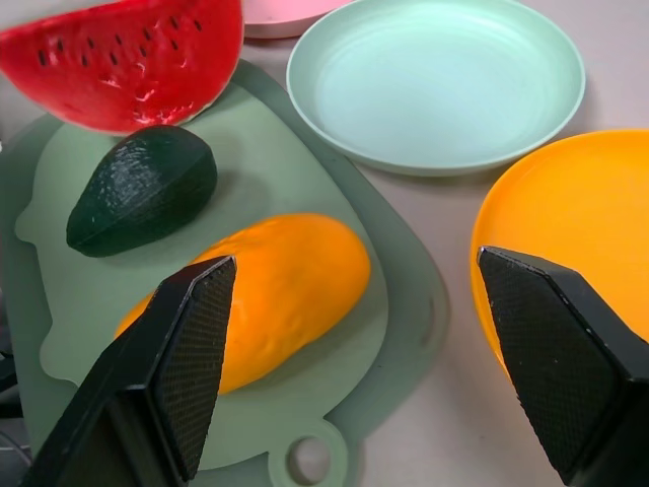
camera to pixel <511, 297> distance pls
Give it in cm.
Answer:
Maybe 8.7 centimeters.
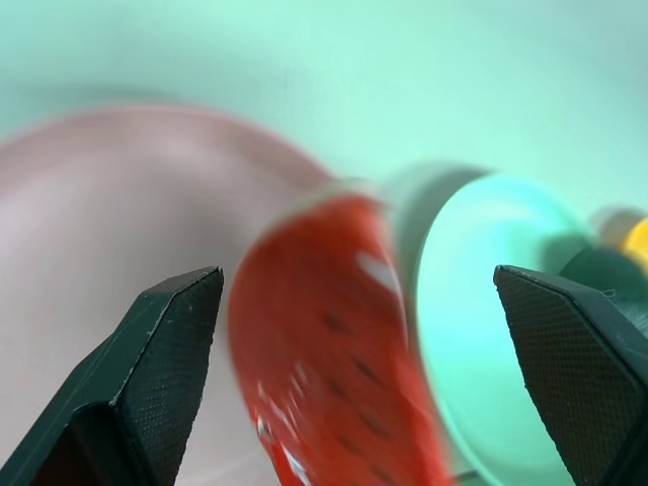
camera to pixel <37, 171> distance pls
Give it in cm.
Answer:
Maybe 14.4 centimeters.
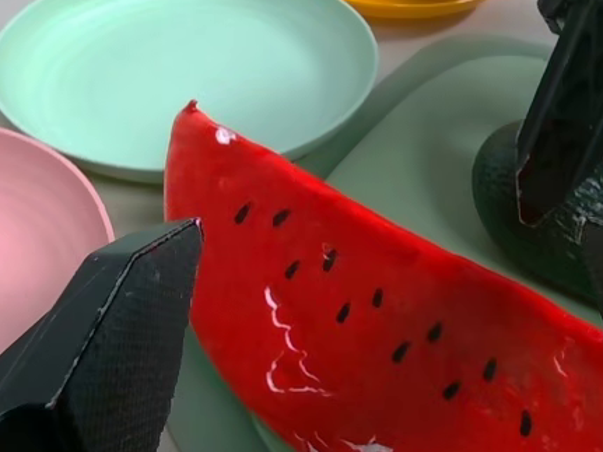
camera to pixel <392, 433> distance pls
Give it in cm.
Answer:
Maybe 14.4 centimeters.
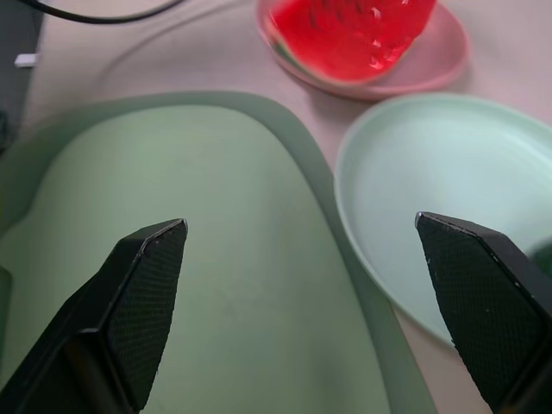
camera to pixel <42, 25> distance pls
Give it in cm.
Answer:
Maybe 30.6 centimeters.
